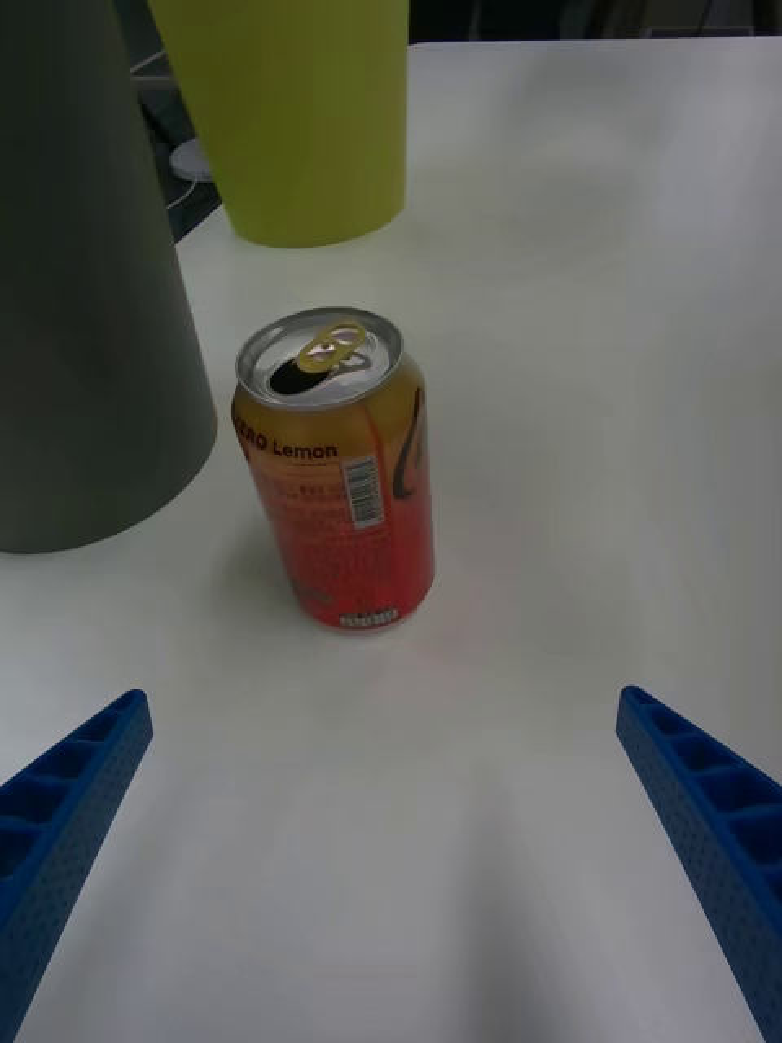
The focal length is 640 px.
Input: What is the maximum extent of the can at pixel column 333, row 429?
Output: About 12.8 centimeters, I think.
